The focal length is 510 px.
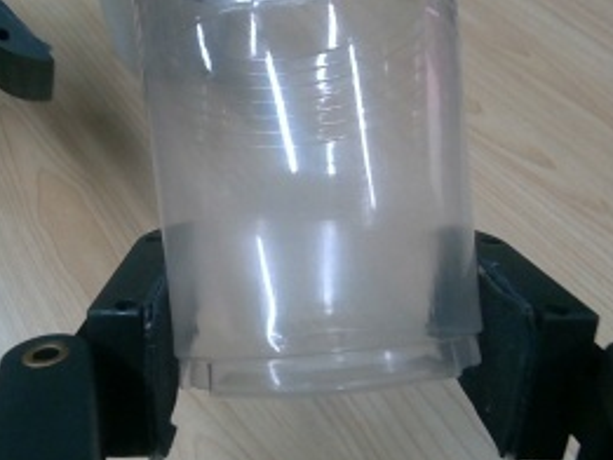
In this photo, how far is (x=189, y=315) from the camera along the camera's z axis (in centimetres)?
7.8

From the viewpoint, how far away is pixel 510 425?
0.261 feet

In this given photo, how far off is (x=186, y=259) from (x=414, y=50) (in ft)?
0.151

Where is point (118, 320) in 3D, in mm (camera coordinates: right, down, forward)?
(-26, 13, 69)

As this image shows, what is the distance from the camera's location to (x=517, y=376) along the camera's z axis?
7.8 cm

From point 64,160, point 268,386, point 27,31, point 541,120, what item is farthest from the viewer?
point 541,120

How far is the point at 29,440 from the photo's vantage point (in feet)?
0.165

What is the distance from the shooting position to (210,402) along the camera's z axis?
0.197 meters

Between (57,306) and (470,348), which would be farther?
(57,306)

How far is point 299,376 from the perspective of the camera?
7.3 cm

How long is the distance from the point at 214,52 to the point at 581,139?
275mm

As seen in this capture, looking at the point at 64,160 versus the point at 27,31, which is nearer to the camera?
the point at 27,31

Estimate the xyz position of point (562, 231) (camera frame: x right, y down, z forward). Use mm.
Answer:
(123, 1, 257)

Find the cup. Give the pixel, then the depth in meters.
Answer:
(313,195), 0.075 meters

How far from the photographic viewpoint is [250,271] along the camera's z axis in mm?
75

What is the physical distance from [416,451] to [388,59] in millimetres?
164

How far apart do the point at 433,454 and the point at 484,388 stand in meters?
0.124

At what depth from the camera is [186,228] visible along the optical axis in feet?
0.255
